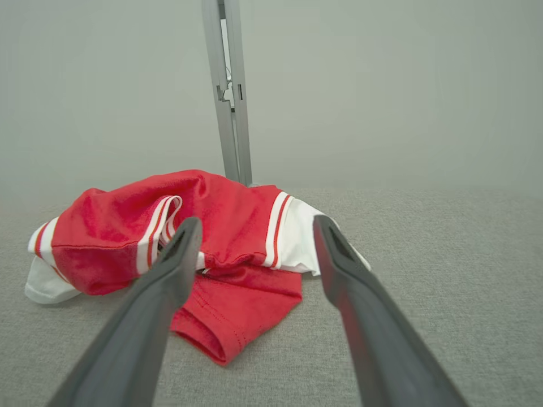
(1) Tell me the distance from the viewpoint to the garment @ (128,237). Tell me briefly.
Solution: Roughly 219 mm from the viewpoint.
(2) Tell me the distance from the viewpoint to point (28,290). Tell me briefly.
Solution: Roughly 235 mm from the viewpoint.
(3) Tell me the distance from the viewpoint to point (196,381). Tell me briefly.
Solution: Roughly 195 mm from the viewpoint.
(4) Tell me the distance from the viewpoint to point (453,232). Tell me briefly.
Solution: Roughly 345 mm from the viewpoint.
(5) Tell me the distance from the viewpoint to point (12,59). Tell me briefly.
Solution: Roughly 638 mm from the viewpoint.
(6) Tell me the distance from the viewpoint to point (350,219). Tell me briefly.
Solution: Roughly 371 mm from the viewpoint.
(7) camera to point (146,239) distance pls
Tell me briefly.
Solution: Looks like 220 mm.
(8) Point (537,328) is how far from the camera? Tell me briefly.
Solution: Somewhere near 232 mm.
